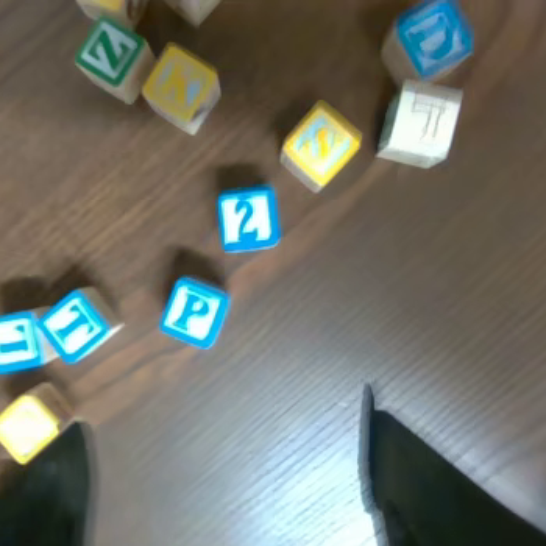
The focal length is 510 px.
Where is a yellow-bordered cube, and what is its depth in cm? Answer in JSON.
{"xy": [323, 141], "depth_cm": 25.9}
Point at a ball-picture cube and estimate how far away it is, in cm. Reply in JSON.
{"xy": [423, 109], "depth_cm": 25.5}
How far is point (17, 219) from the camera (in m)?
0.302
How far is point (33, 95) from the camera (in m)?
0.300
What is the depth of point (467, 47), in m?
0.251
